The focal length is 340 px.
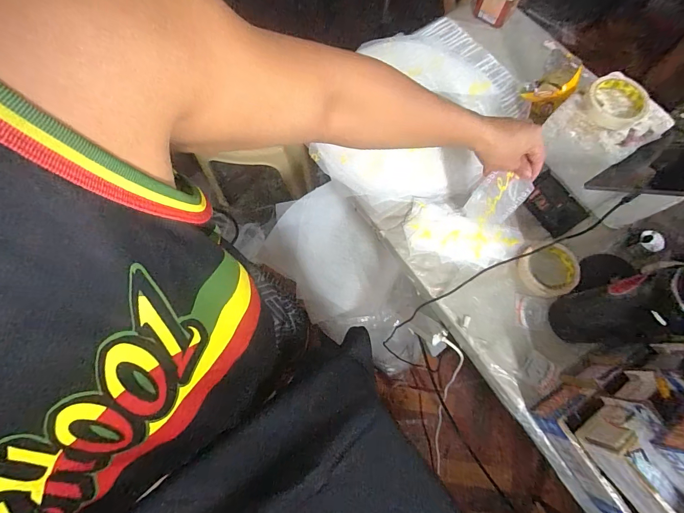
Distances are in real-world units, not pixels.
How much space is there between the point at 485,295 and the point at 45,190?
1.917 ft

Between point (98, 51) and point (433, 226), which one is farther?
point (433, 226)

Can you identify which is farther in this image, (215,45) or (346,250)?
(346,250)

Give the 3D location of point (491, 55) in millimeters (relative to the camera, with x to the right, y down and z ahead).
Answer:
(337, -454, 762)

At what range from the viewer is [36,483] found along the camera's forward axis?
0.637 ft

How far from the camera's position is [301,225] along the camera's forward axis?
0.929 m

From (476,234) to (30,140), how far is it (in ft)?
2.014

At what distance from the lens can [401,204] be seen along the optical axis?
0.634m

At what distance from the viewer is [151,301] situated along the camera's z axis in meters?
0.178

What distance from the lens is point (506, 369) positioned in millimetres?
546

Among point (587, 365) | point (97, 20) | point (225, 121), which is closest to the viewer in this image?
point (97, 20)

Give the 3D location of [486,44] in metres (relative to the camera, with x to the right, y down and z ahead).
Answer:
(0.335, -0.491, 0.782)

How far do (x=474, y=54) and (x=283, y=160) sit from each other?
0.577 m

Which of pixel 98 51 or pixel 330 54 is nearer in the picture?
pixel 98 51

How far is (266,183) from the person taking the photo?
1562 millimetres

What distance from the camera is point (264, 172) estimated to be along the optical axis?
61.77 inches

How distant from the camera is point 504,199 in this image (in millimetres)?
530

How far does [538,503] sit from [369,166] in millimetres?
1239

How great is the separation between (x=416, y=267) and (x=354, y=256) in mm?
372

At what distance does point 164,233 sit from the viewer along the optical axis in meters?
0.173

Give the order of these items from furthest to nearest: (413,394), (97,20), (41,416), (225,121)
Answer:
1. (413,394)
2. (225,121)
3. (41,416)
4. (97,20)

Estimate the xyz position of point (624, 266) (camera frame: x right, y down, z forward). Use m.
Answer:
(0.496, 0.018, 0.592)

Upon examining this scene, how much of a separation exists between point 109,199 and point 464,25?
0.914m
